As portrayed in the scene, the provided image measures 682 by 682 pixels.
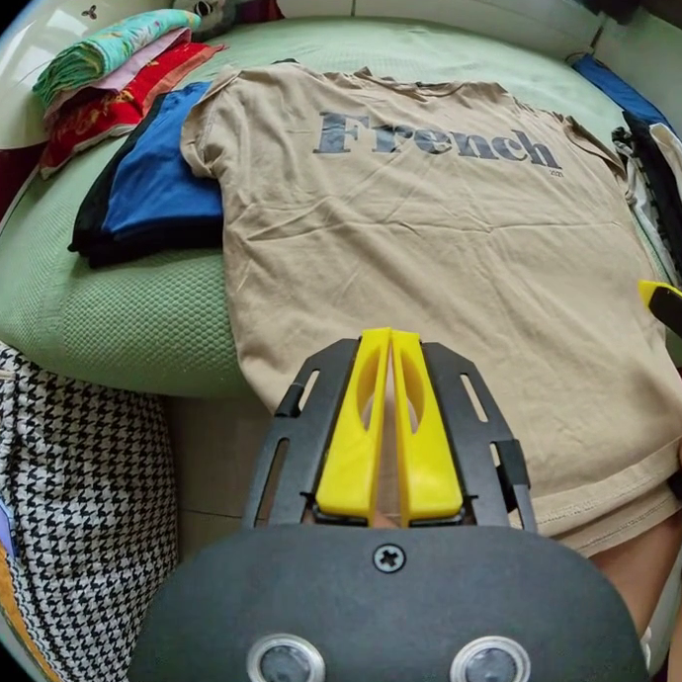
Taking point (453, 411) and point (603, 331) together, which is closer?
point (453, 411)

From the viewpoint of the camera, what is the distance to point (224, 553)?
4.8cm

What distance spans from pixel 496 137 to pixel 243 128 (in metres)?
0.305

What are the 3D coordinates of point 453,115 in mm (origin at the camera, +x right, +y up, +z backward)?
(136, 312, -284)

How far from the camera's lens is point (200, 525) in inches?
18.98

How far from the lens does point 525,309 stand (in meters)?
0.194

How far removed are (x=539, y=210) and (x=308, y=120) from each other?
10.64 inches

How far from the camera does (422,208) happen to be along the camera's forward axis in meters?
0.227

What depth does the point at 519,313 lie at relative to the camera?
194 millimetres

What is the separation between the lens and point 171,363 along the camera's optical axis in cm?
22.8

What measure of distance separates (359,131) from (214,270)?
0.218 metres

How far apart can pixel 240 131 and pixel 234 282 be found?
16.6 cm

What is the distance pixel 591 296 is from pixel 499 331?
0.387 feet

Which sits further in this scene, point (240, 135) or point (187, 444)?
point (187, 444)

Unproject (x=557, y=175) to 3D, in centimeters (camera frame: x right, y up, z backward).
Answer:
(25.8, 21.4, -23.8)

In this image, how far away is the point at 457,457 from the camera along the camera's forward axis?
2.66 inches

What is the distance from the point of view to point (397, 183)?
0.781ft

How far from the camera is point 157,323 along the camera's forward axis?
22.3 cm

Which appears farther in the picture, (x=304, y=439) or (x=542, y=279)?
(x=542, y=279)

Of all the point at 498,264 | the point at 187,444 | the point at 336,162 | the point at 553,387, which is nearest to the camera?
the point at 553,387

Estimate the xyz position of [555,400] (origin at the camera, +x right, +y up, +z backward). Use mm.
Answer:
(165, -47, -169)

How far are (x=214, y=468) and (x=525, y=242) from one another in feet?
2.071

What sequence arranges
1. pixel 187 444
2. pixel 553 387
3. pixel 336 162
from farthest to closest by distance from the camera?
pixel 187 444 → pixel 336 162 → pixel 553 387
